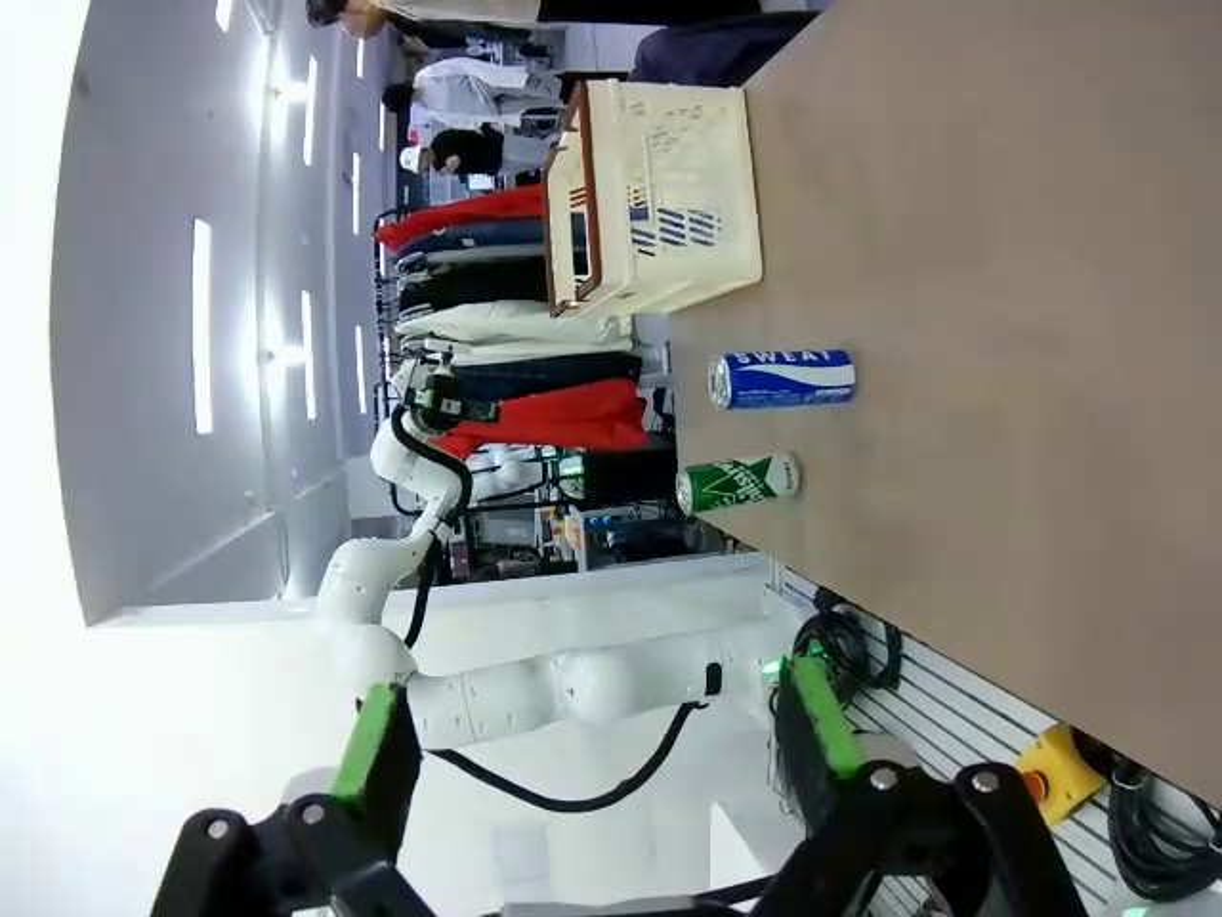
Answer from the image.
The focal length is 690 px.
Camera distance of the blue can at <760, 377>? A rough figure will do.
24 inches.
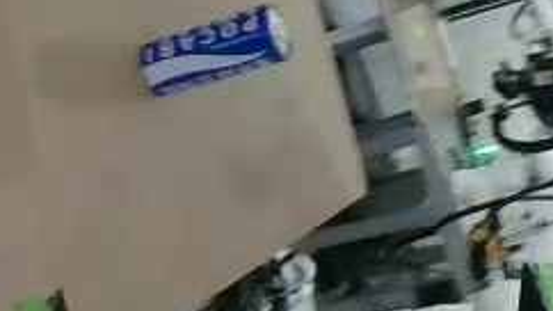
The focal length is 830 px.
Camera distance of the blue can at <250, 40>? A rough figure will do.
28 inches.
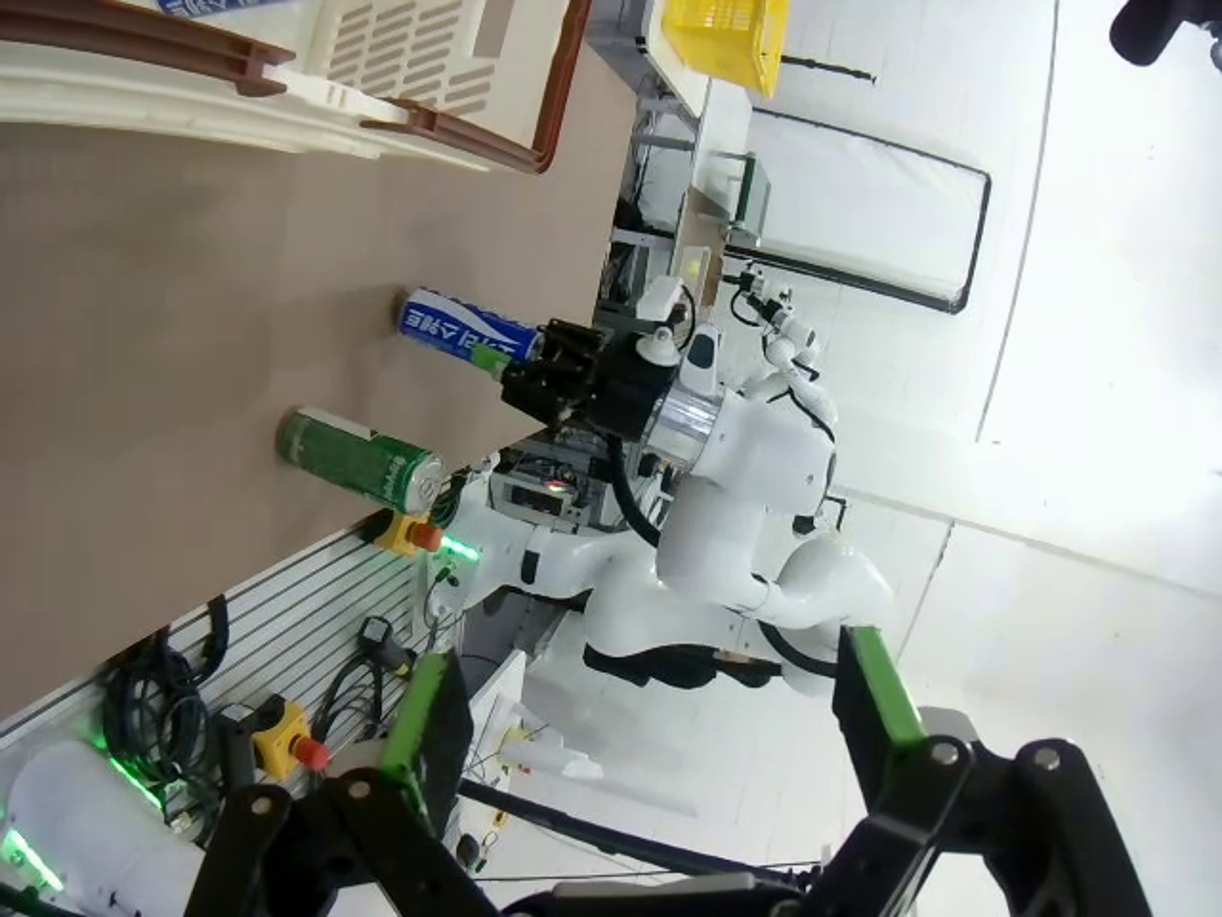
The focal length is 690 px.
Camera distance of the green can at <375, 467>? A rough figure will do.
20 inches.
